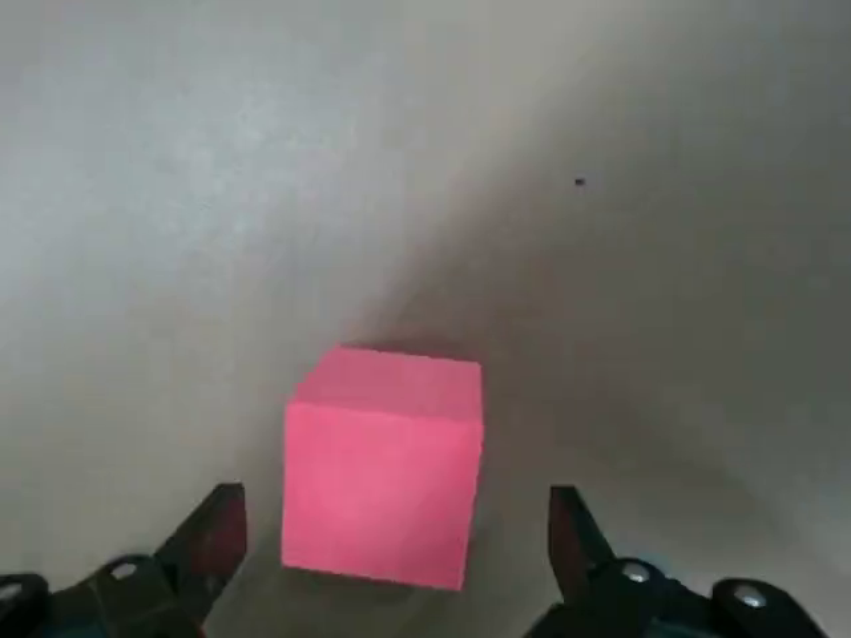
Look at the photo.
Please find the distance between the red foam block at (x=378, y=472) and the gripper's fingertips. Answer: 0.6 inches
